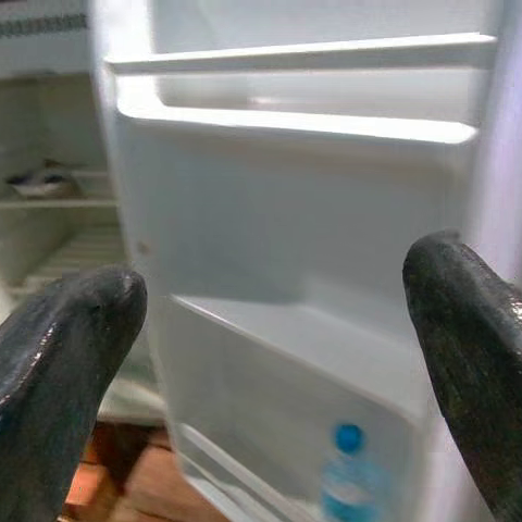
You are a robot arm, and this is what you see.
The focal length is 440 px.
- the bottle depth (inches): 17.5
- the blue cap real width (inches): 1.1
- estimated depth of the blue cap (inches): 16.8
